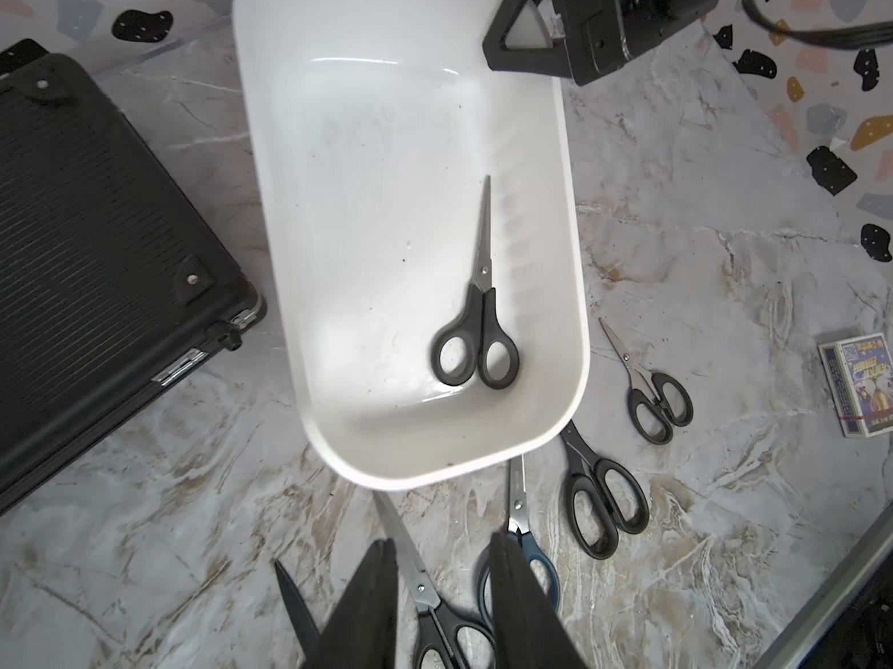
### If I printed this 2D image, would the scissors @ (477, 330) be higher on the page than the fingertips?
Yes

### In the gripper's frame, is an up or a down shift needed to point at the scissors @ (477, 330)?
Down

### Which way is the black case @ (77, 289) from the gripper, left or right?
Left

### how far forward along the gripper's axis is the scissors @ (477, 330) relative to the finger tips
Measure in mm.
186 millimeters

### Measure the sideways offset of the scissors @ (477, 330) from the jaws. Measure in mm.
Right 22 millimeters

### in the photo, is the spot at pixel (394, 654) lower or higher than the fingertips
Lower

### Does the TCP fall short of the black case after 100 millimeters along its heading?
Yes

